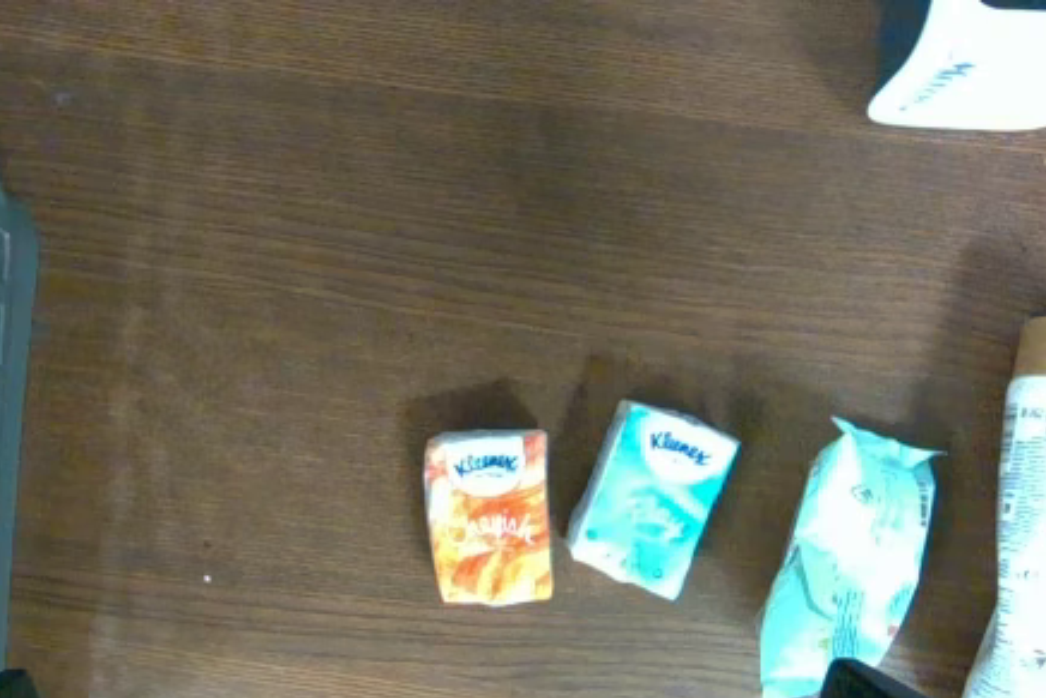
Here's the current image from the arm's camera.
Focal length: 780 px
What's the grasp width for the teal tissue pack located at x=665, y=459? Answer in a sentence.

In reality, the teal tissue pack located at x=665, y=459 is 52 millimeters wide.

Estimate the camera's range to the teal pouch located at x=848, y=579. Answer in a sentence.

Judging by eye, the teal pouch located at x=848, y=579 is 324 millimeters from the camera.

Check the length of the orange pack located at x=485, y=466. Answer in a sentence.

The longest visible dimension of the orange pack located at x=485, y=466 is 77 millimeters.

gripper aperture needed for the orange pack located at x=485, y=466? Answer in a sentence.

The orange pack located at x=485, y=466 measures 52 millimeters across.

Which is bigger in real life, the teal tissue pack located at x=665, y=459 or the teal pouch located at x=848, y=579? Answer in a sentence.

When sizing up the teal tissue pack located at x=665, y=459 and the teal pouch located at x=848, y=579, the larger one is the teal pouch.

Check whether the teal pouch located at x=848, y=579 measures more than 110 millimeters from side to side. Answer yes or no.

no

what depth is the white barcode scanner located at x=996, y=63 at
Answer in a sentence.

The estimated depth of the white barcode scanner located at x=996, y=63 from the camera is 301 millimeters.

